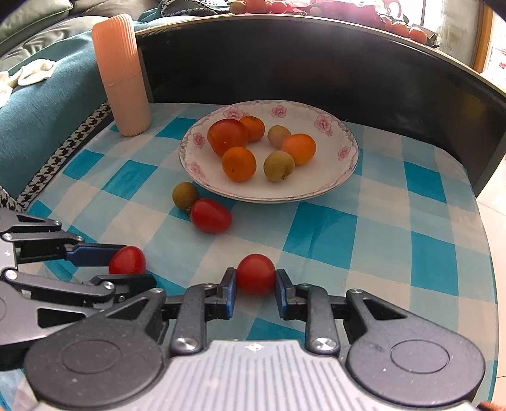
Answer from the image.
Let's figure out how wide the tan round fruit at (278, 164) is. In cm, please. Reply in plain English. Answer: roughly 3.0 centimeters
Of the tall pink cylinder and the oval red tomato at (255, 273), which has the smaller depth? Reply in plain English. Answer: The oval red tomato is in front.
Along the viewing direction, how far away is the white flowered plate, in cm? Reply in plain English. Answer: It's 23.1 centimeters away.
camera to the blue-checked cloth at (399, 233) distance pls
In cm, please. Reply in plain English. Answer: Somewhere near 18.9 centimeters.
